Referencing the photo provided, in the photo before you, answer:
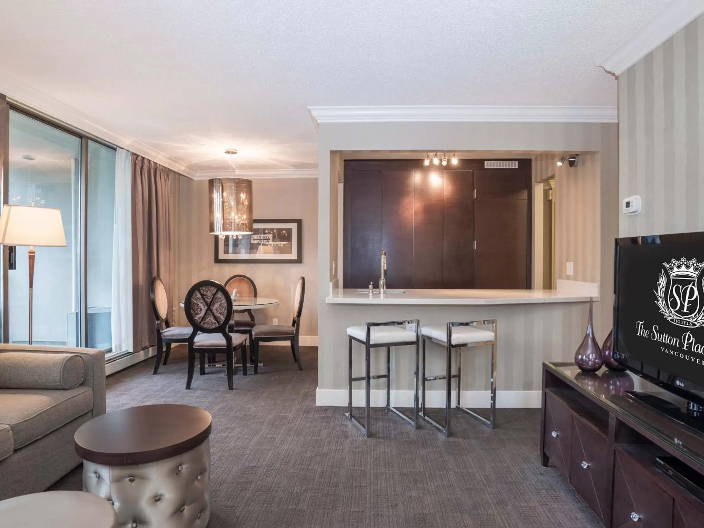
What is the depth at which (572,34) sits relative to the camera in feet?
7.93

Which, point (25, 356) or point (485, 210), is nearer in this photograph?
point (25, 356)

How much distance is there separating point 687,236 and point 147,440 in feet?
7.48

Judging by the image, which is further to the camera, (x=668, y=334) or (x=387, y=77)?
(x=387, y=77)

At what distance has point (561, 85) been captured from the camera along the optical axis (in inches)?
122

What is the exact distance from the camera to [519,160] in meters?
5.33

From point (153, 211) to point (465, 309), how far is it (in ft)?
12.5

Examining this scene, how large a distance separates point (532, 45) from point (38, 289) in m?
4.17

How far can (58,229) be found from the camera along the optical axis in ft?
10.0

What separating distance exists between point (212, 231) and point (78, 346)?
1691mm

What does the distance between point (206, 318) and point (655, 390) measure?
3.52 m

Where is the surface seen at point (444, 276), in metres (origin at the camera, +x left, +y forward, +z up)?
(-1.13, 5.42, -0.15)

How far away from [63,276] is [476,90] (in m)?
3.92

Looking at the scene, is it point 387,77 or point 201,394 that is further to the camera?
point 201,394

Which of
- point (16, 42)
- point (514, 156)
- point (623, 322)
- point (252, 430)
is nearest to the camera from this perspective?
point (623, 322)

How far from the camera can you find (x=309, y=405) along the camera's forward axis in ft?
12.3

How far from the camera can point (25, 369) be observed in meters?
2.50

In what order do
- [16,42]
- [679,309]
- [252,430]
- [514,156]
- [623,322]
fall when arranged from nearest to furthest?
[679,309] → [623,322] → [16,42] → [252,430] → [514,156]

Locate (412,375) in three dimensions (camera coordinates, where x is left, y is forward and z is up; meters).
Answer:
(-0.51, 3.74, -0.95)

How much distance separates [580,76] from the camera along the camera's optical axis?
296cm

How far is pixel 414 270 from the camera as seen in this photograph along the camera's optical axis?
542cm

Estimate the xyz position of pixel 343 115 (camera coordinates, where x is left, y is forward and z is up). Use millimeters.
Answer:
(71, 3659, 1223)

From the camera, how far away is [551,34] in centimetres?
241
